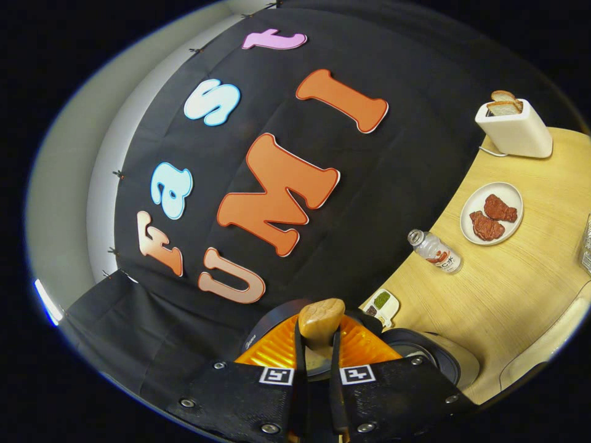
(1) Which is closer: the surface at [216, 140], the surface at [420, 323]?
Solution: surface at [420, 323]
